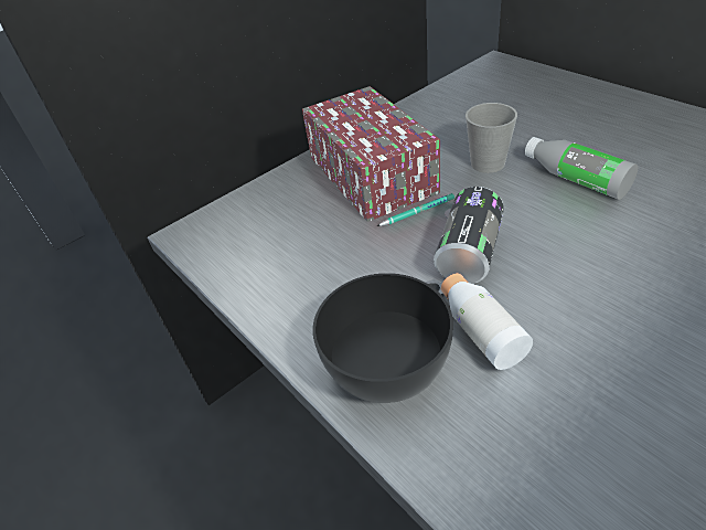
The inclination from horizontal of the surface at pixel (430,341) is 1 deg.
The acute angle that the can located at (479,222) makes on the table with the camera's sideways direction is 70 deg.
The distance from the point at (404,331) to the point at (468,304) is 3.2 in.
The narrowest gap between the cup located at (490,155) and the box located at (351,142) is 2.6 in.
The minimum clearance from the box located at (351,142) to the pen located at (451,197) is 0.6 in.
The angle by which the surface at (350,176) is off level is 90 deg.
